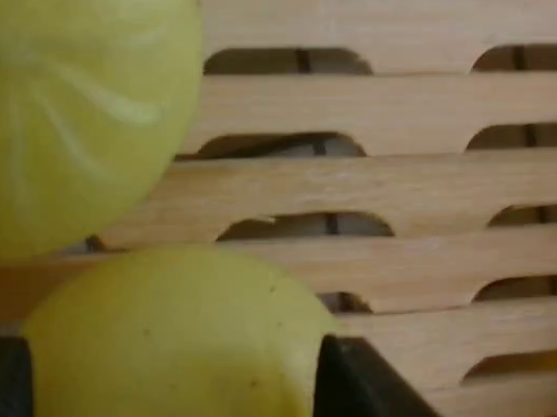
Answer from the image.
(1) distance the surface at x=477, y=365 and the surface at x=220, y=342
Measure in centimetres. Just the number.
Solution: 7.6
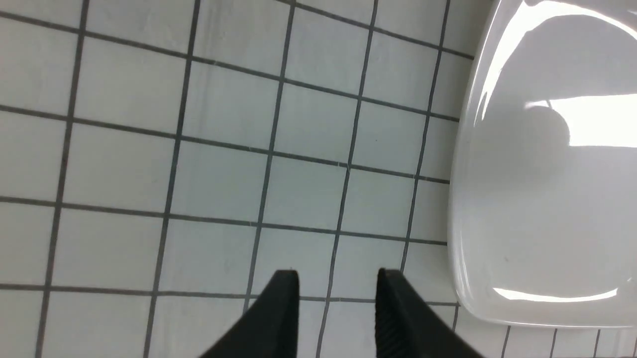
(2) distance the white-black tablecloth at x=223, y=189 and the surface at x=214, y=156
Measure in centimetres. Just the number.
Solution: 1.8
